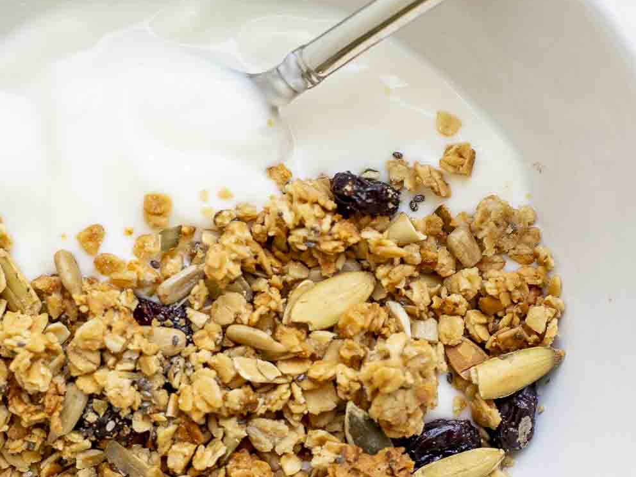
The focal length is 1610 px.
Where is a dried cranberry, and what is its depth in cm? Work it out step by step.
Pixel: (441, 440)
Edges: (404, 449), (477, 431)
Size in the image = √((477 - 404)² + (449 - 431)²) = 75 px
Real size ≈ 1.4 cm
Depth = focal length · real size / size in the image = 1610 · 1.4 / 75 = 30.1 cm
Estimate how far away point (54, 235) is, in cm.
29.2
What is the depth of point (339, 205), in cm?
29.7
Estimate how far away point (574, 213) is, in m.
0.30
